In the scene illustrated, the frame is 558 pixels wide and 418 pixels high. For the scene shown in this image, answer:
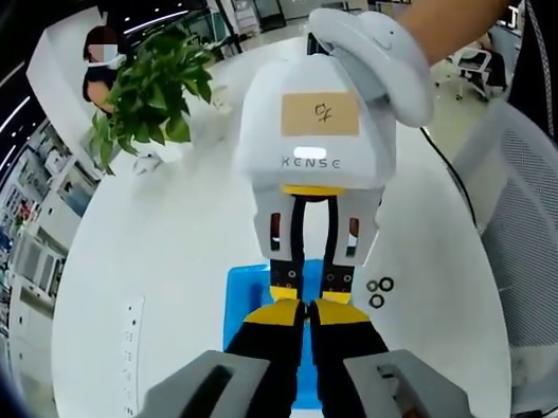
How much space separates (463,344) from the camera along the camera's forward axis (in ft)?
0.52

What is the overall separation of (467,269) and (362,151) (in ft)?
0.91

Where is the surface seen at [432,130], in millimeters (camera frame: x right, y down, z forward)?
(1133, -583, 1302)

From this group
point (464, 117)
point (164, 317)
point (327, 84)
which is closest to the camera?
point (327, 84)

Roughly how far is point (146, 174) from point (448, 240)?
772 mm

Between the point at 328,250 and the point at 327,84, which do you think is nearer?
the point at 327,84

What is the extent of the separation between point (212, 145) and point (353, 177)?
0.56 m

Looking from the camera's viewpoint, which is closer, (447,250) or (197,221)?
(447,250)

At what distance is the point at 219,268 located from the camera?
338 millimetres

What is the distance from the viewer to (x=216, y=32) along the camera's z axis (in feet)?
3.81

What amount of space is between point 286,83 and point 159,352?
406 mm

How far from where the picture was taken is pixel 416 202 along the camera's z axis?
0.29 metres

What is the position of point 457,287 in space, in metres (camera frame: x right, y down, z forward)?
(0.221, 0.104, 0.201)

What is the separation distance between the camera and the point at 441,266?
0.23 metres

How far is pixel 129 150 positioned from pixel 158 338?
0.46 m

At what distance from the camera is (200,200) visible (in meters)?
0.45

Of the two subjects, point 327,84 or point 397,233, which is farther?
point 397,233

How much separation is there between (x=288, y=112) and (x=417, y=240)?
276 millimetres

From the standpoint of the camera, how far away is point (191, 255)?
14.59 inches

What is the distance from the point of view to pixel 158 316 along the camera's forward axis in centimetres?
31.5

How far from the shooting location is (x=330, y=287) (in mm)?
148

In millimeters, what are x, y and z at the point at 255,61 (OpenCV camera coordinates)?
(-148, -785, 1011)

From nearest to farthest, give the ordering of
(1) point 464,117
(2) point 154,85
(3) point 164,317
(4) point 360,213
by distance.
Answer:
(4) point 360,213
(3) point 164,317
(2) point 154,85
(1) point 464,117
